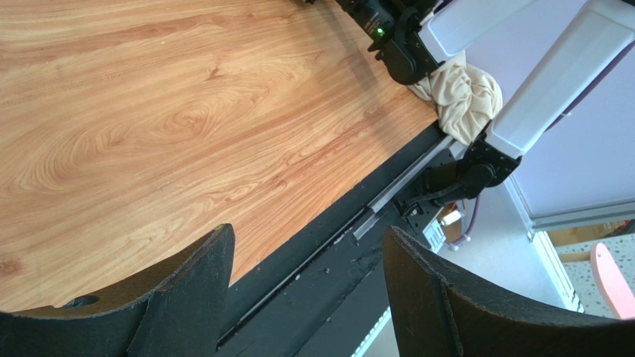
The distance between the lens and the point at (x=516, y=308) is 7.0 centimeters.
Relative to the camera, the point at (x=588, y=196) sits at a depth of 74.2 centimeters.
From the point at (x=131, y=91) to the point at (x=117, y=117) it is 3.2 centimeters.
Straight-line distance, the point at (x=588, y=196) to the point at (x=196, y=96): 78.0 centimeters.
